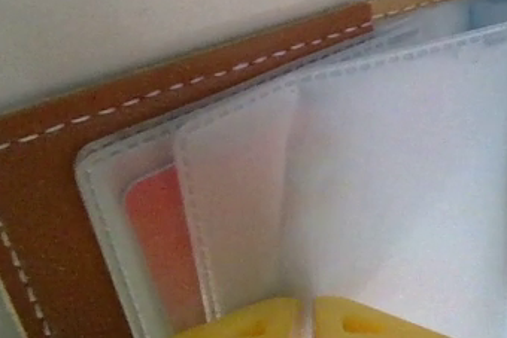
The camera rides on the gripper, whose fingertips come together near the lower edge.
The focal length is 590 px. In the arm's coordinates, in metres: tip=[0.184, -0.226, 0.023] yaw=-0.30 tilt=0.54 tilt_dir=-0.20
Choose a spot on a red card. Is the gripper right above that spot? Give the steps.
Red card: at (169, 244)
Going straight down, the gripper lands at: (272, 289)
Gap right in the image: about -0.019 m
Gap up in the image: about 0.020 m
Image right, in the arm's axes = (cos(yaw), sin(yaw)) = (cos(-0.30), sin(-0.30)) = (0.955, -0.296)
Image up, in the arm's axes = (-sin(yaw), cos(yaw)) = (0.296, 0.955)
Move = gap right * image right + gap up * image up = -0.019 * (0.955, -0.296) + 0.020 * (0.296, 0.955) = (-0.012, 0.025) m
New position = tip + move = (0.184, -0.226) + (-0.012, 0.025) = (0.172, -0.201) m
Distance to move = sqrt((-0.012)^2 + 0.025^2) = 0.028 m
Lined up (within 0.02 m)? 0.028 >= 0.02, so no
